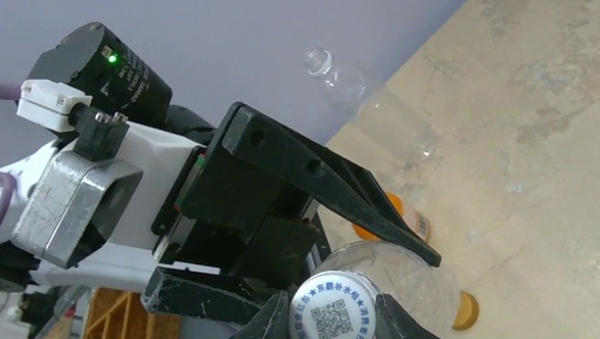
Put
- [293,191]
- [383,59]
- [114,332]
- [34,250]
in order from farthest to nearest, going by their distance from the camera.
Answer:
[114,332] → [383,59] → [293,191] → [34,250]

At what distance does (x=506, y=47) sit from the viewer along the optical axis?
1.870ft

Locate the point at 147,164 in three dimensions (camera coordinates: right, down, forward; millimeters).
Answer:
(-69, -2, 211)

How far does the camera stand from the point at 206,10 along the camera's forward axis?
65.3 centimetres

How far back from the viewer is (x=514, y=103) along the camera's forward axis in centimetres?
51.9

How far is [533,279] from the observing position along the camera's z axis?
40.5 centimetres

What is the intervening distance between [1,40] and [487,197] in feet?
2.149

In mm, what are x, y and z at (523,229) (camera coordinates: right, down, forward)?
(231, 62, 435)

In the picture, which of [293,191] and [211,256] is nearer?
[211,256]

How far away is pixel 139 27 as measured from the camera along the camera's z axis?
0.651 m

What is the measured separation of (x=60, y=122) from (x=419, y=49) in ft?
2.056

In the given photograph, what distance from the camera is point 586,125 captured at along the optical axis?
0.436m

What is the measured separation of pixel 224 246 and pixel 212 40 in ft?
1.617

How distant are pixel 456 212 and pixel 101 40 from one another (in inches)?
16.07

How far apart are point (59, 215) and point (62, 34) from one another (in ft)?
1.827

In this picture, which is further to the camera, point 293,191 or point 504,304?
point 504,304

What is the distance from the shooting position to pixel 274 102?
2.466 feet

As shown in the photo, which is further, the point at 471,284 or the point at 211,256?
the point at 471,284

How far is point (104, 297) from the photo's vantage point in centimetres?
107.9

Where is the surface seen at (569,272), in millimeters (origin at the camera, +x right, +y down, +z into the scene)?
(249, 95, 382)

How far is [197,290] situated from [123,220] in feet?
0.160

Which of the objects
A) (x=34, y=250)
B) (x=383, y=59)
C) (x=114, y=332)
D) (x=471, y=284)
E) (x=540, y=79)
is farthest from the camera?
(x=114, y=332)

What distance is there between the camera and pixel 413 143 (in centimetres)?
57.2
